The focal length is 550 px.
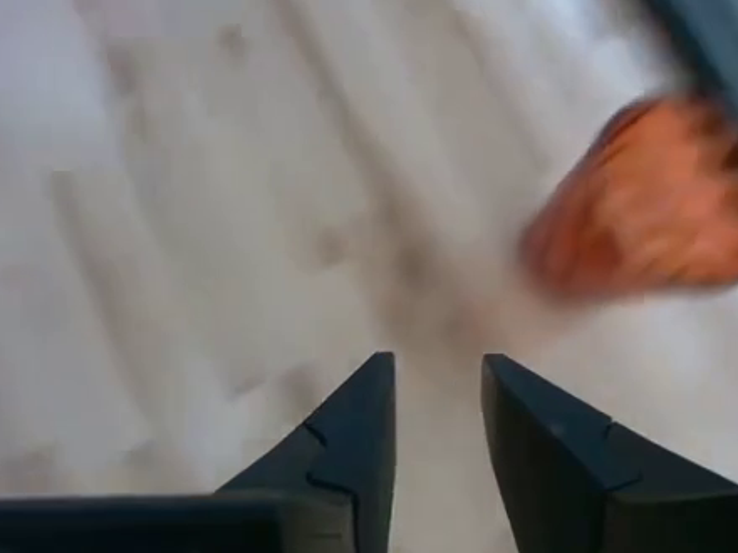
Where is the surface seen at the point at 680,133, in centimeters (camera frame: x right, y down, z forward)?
(13.8, -6.4, 23.3)

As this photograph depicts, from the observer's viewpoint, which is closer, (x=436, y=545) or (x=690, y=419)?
(x=436, y=545)

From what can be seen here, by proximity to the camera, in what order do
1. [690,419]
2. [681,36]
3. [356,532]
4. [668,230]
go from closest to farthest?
[356,532] < [668,230] < [690,419] < [681,36]

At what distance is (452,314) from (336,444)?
256 millimetres

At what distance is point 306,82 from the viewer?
344 millimetres

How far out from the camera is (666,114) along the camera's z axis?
233 mm

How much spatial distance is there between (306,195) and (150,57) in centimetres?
12.7

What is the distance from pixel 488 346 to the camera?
31.7 centimetres

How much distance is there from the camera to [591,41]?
0.376 meters

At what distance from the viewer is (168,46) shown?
0.339 meters

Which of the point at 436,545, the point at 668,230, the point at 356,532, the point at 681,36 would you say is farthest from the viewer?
the point at 681,36

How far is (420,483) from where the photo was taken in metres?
0.295

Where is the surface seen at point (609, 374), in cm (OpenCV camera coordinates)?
(14.6, 5.9, 32.1)

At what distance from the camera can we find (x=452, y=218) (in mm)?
333

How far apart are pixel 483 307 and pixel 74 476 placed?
235mm

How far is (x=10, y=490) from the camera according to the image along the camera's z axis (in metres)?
0.273

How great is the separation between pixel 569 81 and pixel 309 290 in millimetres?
228

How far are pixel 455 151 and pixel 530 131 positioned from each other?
0.180 ft

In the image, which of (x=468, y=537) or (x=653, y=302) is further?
(x=653, y=302)

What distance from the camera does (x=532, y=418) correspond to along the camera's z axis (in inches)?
3.07

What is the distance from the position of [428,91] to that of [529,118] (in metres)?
0.069

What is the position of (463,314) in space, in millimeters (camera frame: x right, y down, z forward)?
(56, 22, 319)

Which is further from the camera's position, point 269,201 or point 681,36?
point 681,36
